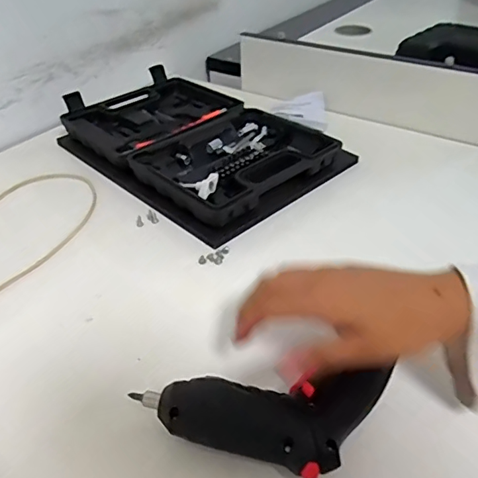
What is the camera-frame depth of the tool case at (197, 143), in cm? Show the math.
Edges: (63, 95), (302, 197)
Actual size across the line of sight ~ 34.9 cm
Size in the image = sqrt((302 - 63)**2 + (197 - 95)**2) = 260 px
Focal length ~ 480 px
Depth = focal length * actual size / size in the image = 480 * 34.9 / 260 = 64.4 cm
